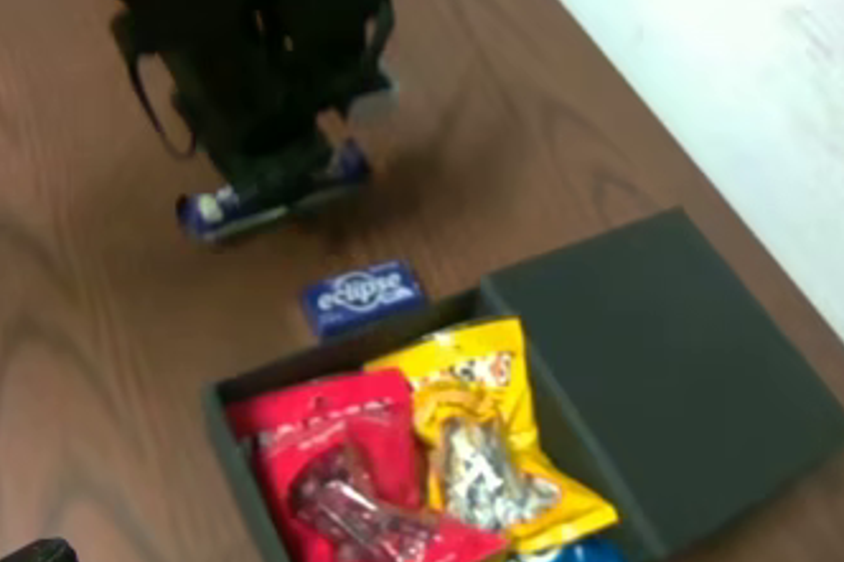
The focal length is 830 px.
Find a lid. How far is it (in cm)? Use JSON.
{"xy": [715, 420], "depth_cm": 51.0}
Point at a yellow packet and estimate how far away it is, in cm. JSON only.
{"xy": [499, 486], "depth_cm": 47.2}
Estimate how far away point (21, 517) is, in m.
0.465
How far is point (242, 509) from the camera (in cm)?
48.3
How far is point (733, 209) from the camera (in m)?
0.746
